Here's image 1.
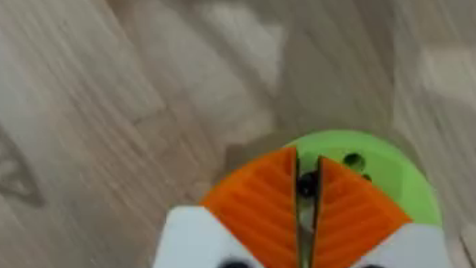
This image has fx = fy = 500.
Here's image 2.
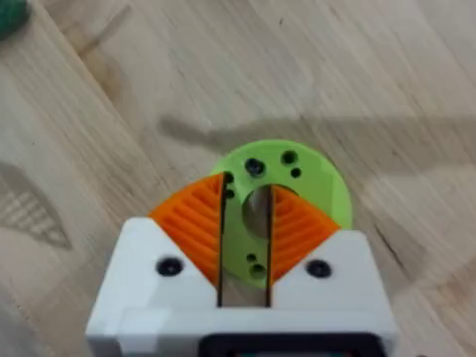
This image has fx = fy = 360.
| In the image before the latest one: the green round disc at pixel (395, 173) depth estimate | 19.7 cm. |
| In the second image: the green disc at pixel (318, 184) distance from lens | 20.8 cm. |
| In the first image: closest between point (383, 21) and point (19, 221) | Point (383, 21). |
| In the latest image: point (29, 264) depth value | 24.5 cm. |
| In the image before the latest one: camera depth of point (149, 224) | 23.9 cm. |
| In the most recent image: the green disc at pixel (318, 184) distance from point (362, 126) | 4.9 cm. |
